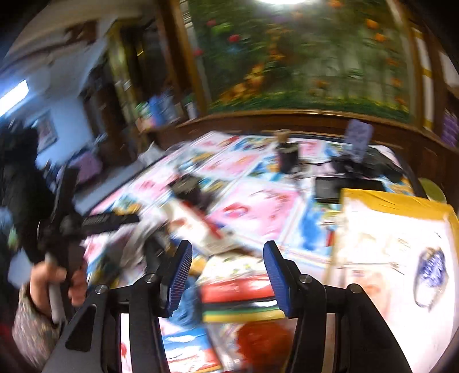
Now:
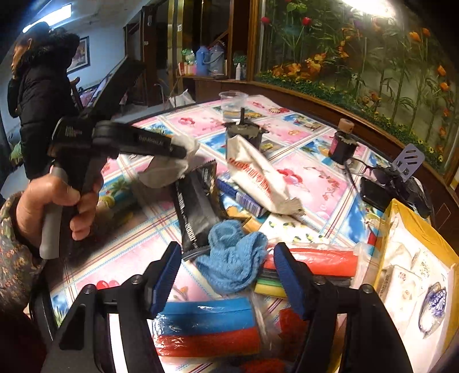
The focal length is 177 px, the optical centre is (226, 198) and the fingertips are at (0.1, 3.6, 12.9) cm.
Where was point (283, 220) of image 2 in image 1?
[223, 257]
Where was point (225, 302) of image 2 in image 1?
[184, 333]
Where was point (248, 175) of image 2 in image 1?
[187, 229]
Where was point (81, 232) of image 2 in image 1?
[79, 298]
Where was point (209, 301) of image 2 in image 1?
[173, 333]
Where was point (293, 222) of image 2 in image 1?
[233, 256]
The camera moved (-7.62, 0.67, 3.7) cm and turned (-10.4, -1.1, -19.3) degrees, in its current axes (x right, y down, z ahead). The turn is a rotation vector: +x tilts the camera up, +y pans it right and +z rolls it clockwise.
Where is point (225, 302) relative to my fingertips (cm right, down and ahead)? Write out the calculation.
Same point in image 1: (184, 333)
Lens distortion: too large to triangulate
Depth by eye: about 12.2 cm
Right of the camera: about -0.1 cm
Down from the camera: about 8.3 cm
From the fingertips = (right, down, depth) - fingertips = (-0.1, 8.3, 12.2) - (0.1, 3.6, 12.9) = (-0.2, 4.7, -0.7) cm
Would closing now pinch that exact spot? no
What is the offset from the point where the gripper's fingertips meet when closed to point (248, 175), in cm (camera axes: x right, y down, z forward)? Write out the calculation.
Same point in image 1: (187, 229)
Lens distortion: small
Corrected for the turn = (187, 229) rotated by (10.4, 1.1, 19.3) degrees = (188, 183)
Parallax in x = 188 - 248 = -60 px
Pixels from centre = 188 - 226 = -38 px
Depth = (focal length * move right - pixels from centre * move ahead) / parallax = (177 * (-7.62) - (-38) * 3.7) / (-60) = (-1348.74 - (-140.6)) / (-60) = -1208.14 / (-60) = 20.1 cm
Right of the camera = (x - centre x) * depth / focal length = (248 - 226) * 20.1 / 177 = 2.5 cm
Down from the camera = (y - centre y) * depth / focal length = (175 - 198) * 20.1 / 177 = -2.6 cm
From the fingertips = (right, down, depth) - fingertips = (2.5, -2.6, 20.1) - (0.1, 3.6, 12.9) = (2.4, -6.2, 7.2) cm
Would closing now pinch that exact spot? no
